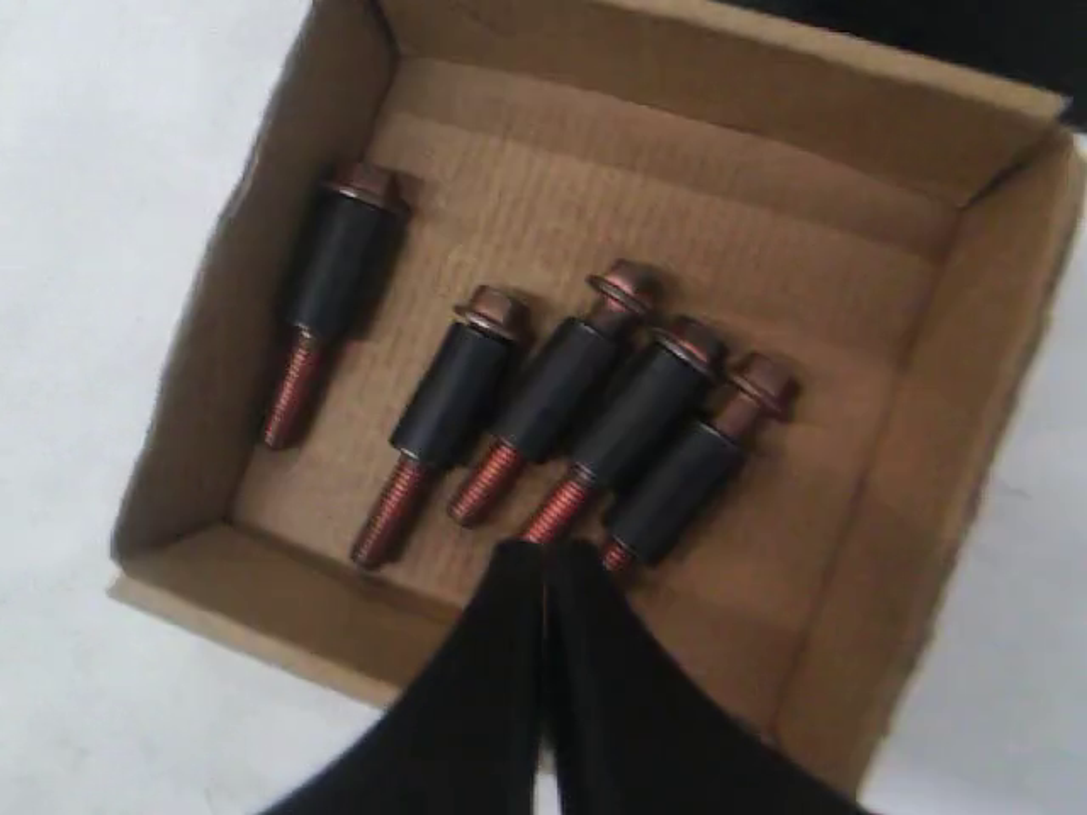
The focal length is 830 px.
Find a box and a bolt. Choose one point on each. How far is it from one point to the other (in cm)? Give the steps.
Box: pixel (858, 204), depth ≈ 20.4 cm
Bolt: pixel (580, 355), depth ≈ 19.7 cm
Gap in the image plane ≈ 7.8 cm
Depth gap = 20.4 - 19.7 = 0.7 cm
Distance = √(gap in the image plane² + depth gap²) = √(7.8² + 0.7²) = 7.8 cm
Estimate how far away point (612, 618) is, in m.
0.09
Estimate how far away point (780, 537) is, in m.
0.20
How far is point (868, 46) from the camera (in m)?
0.17
